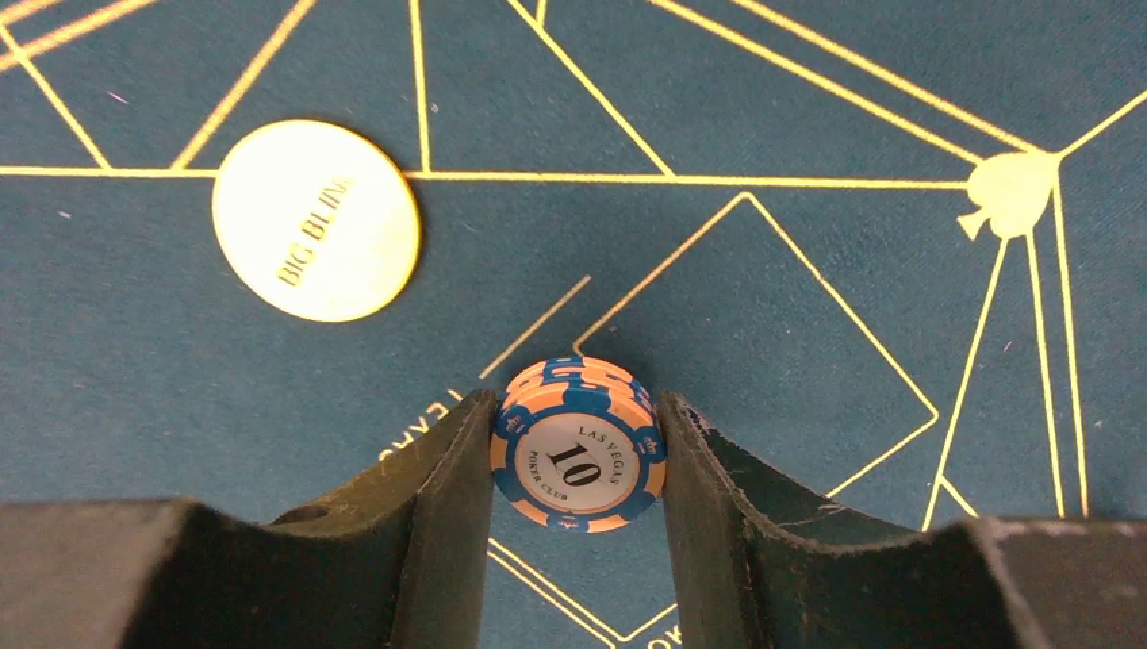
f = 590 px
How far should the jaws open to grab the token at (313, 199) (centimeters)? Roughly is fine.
5
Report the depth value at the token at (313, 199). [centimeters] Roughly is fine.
14
